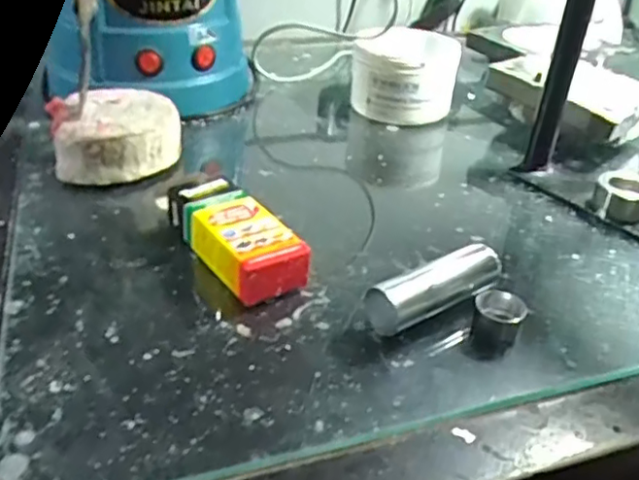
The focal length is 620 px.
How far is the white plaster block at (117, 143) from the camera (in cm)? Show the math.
Opposite edges: (53, 136), (181, 136)
True size ≈ 9.2 cm
Apparent size = 181 - 53 = 128 px
Depth = focal length * true size / apparent size = 620 * 9.2 / 128 = 44.6 cm
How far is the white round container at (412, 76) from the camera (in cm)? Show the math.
Opposite edges: (351, 70), (457, 70)
True size ≈ 9.5 cm
Apparent size = 457 - 351 = 106 px
Depth = focal length * true size / apparent size = 620 * 9.5 / 106 = 55.6 cm
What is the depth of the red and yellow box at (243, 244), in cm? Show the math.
Opposite edges: (209, 205), (292, 291)
True size ≈ 6.7 cm
Apparent size = sqrt((292 - 209)^2 + (291 - 205)^2) = 120 px
Depth = focal length * true size / apparent size = 620 * 6.7 / 120 = 34.6 cm
